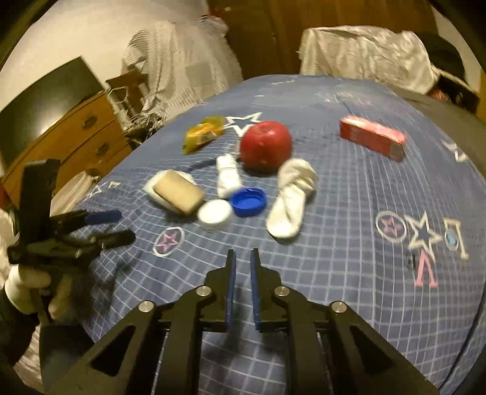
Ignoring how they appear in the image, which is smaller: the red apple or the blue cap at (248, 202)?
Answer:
The blue cap
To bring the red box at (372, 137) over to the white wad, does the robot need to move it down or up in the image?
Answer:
Down
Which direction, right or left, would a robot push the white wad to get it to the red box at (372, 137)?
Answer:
Right
